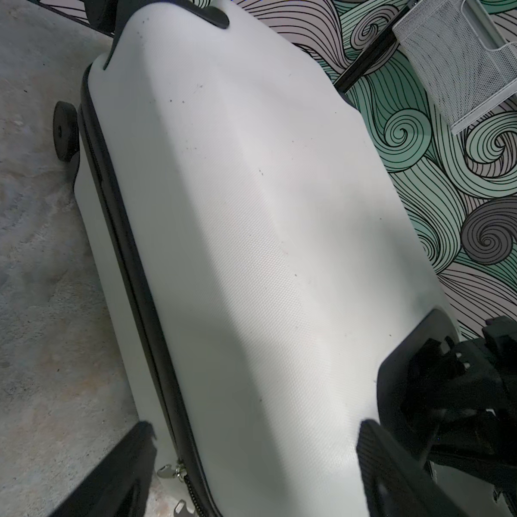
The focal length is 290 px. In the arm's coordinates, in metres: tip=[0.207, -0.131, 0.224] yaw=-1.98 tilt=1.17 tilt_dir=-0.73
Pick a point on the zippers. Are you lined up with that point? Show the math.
Zippers: pixel (133, 251)
Going straight down, the gripper lands at: (98, 453)
Offset right in the picture: about -0.038 m (measured parallel to the ground, though from here the point appears right of the landing spot)
Offset up in the picture: about 0.091 m
Picture right, in the arm's axes = (cos(yaw), sin(yaw)) = (cos(-1.98), sin(-1.98)) = (-0.398, -0.917)
Picture up, in the arm's axes = (-sin(yaw), cos(yaw)) = (0.917, -0.398)
Move = offset right * picture right + offset up * picture up = -0.038 * (-0.398, -0.917) + 0.091 * (0.917, -0.398) = (0.099, -0.001) m
New position = tip + move = (0.207, -0.131) + (0.099, -0.001) = (0.306, -0.132) m
Distance to move = sqrt(0.099^2 + (-0.001)^2) = 0.099 m
Lined up (within 0.02 m)? 0.099 >= 0.02, so no
